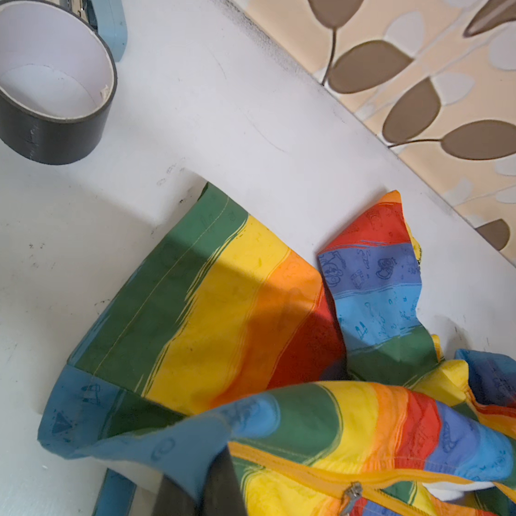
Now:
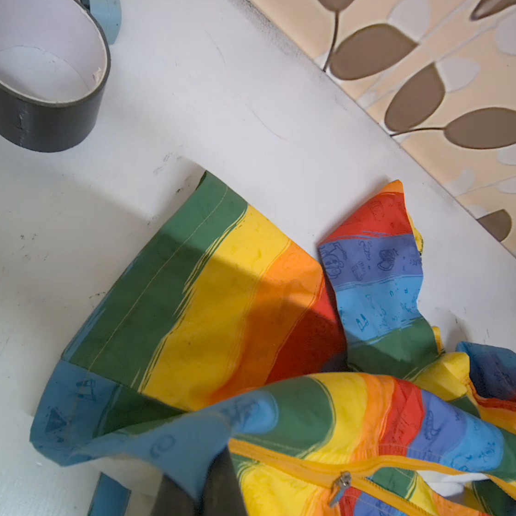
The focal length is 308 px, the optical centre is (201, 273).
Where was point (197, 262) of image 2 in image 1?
[199, 270]
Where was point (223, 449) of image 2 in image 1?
on the gripper
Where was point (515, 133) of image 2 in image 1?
[510, 145]
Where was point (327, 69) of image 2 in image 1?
[325, 83]
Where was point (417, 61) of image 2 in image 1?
[413, 75]
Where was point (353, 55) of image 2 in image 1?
[350, 70]
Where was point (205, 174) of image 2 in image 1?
[207, 185]
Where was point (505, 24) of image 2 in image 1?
[497, 40]
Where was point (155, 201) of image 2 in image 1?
[159, 210]
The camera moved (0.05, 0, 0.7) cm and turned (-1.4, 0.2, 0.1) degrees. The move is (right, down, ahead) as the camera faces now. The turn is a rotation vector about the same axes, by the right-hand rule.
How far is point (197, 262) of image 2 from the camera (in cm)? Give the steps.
Match in image 1: (199, 270)
Lens distortion: small
Corrected for the turn = (199, 270) rotated by (1.4, -0.2, -0.1) degrees = (198, 262)
Disparity in x = 198 - 197 = 1 px, too small to triangulate
Estimated depth ≈ 26.1 cm
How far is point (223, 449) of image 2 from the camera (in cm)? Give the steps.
Match in image 1: it moves with the camera, so can't triangulate
Estimated depth ≈ 8.2 cm
